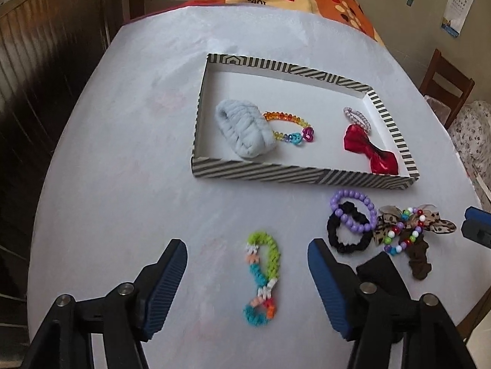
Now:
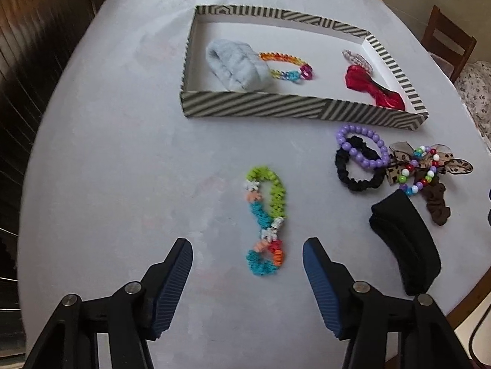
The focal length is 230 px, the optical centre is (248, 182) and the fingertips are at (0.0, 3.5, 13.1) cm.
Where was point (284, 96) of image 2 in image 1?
[287, 167]
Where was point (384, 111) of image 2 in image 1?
[377, 177]
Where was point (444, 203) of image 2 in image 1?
[426, 259]
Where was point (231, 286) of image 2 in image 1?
[228, 334]
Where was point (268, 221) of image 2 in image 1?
[264, 280]
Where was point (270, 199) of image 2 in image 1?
[267, 261]
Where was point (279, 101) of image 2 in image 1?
[282, 170]
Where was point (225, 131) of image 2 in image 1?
[230, 195]
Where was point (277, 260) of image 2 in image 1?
[270, 314]
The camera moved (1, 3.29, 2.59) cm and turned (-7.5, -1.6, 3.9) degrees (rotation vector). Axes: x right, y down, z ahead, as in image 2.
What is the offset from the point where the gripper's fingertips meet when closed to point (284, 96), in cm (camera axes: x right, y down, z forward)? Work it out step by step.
In image 1: (287, 167)
Lens distortion: too large to triangulate
Estimated depth ~ 21.2 cm
Right of the camera ~ 3.6 cm
Down from the camera ~ -8.4 cm
Offset = (right, down, depth) - fingertips = (3.6, -8.4, 21.2) - (0.0, 3.5, 13.1) = (3.6, -11.9, 8.1) cm
Between the fingers? no
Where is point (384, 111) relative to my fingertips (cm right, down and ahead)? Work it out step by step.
In image 1: (377, 177)
Lens distortion: too large to triangulate
Estimated depth ~ 23.5 cm
Right of the camera ~ 16.6 cm
Down from the camera ~ -8.6 cm
Offset = (right, down, depth) - fingertips = (16.6, -8.6, 23.5) - (0.0, 3.5, 13.1) = (16.6, -12.1, 10.4) cm
Between the fingers? no
